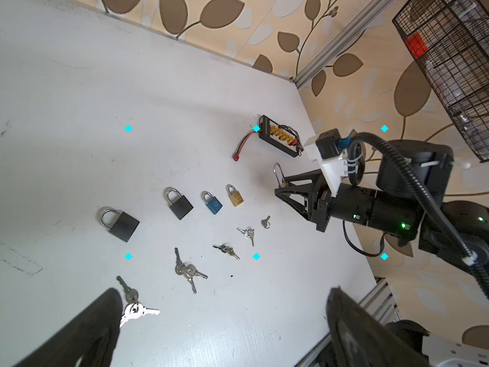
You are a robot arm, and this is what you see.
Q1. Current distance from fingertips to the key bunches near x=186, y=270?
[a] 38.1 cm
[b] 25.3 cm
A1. [b] 25.3 cm

